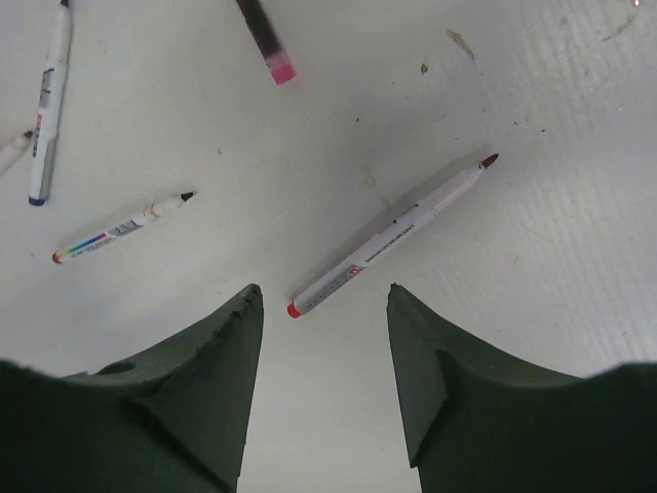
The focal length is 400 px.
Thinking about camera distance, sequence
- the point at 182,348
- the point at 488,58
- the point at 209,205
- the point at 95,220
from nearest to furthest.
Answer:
the point at 182,348, the point at 488,58, the point at 209,205, the point at 95,220

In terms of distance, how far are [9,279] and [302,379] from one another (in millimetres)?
255

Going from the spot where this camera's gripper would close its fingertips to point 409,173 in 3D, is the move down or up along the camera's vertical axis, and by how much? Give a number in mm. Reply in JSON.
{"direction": "up", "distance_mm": 53}

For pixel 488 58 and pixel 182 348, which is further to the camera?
pixel 488 58

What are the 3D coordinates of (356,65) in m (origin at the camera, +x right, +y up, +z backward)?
(0.012, 0.080, -0.173)

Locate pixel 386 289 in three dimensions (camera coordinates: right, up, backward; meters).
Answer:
(0.030, -0.021, -0.211)

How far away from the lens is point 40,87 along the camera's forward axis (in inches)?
9.17

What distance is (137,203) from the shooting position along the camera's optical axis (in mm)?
244

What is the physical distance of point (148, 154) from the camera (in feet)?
0.744

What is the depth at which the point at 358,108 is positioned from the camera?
18.0 cm

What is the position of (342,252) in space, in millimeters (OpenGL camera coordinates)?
(6, -1, -211)

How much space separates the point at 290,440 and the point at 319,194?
0.603 ft

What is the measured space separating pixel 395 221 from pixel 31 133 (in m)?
0.232

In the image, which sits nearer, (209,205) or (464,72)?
(464,72)

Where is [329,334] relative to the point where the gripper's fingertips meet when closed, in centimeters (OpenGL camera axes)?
(0.1, -3.2, -8.6)

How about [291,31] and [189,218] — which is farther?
[189,218]

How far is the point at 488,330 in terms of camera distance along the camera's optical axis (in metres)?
0.201

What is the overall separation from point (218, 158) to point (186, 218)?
45mm

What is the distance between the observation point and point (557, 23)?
145 millimetres

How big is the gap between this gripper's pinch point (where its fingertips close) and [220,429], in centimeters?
6.7

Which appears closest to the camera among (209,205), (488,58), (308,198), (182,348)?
(182,348)

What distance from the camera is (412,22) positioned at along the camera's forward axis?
160mm

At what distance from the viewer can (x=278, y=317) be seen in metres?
0.243

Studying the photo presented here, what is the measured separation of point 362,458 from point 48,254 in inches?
10.52

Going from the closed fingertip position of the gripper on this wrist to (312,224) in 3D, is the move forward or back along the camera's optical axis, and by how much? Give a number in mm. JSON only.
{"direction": "forward", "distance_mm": 61}

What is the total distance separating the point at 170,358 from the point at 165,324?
0.216m

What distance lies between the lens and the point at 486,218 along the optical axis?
18.1 cm
